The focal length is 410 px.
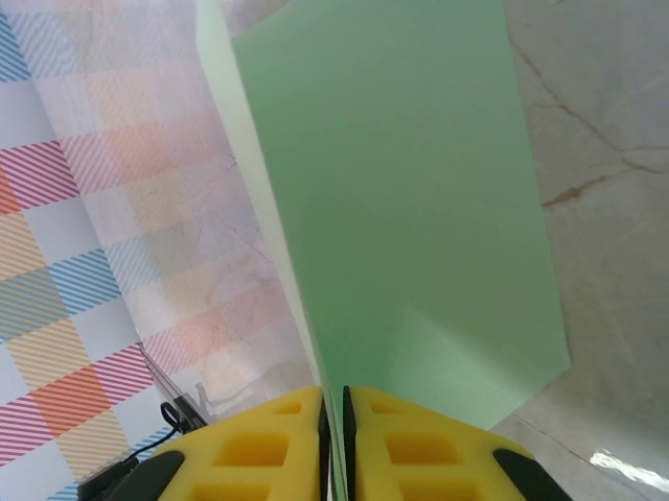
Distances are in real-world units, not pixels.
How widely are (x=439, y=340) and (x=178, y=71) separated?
0.527 ft

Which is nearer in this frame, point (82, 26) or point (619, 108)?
point (619, 108)

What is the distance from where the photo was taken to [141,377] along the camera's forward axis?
699 mm

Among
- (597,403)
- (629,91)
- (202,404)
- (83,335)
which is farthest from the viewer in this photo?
(83,335)

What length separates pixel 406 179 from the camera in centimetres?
8.5

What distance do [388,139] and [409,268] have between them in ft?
0.092

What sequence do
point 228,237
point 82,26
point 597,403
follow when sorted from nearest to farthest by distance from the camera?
point 597,403 < point 228,237 < point 82,26

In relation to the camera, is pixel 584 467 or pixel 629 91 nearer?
pixel 629 91

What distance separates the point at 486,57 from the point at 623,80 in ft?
0.071

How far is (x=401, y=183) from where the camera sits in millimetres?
85

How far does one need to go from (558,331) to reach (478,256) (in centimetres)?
2.2

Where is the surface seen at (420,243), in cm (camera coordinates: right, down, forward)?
(1.9, -0.2, 8.8)

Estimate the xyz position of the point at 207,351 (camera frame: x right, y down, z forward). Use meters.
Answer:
(-0.097, 0.079, 0.327)

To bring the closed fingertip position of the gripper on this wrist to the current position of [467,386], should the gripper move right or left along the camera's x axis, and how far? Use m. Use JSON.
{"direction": "right", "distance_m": 0.031}

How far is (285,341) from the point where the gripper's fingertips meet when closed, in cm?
10.5

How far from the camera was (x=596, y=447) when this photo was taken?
0.283ft

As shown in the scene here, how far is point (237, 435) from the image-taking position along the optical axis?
69 millimetres

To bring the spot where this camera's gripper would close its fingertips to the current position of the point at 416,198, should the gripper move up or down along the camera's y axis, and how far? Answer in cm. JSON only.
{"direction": "up", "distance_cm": 4.6}

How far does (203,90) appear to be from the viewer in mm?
167

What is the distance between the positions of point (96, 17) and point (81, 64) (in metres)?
0.089

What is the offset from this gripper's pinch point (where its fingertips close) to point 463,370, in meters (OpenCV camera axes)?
(0.030, -0.007, 0.003)

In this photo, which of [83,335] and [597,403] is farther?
[83,335]

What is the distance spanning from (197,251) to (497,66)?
0.214 metres

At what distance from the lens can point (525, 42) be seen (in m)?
0.069

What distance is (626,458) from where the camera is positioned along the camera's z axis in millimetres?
82

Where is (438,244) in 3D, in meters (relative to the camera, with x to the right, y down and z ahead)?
(0.023, -0.002, 0.087)

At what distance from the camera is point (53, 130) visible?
0.590 m
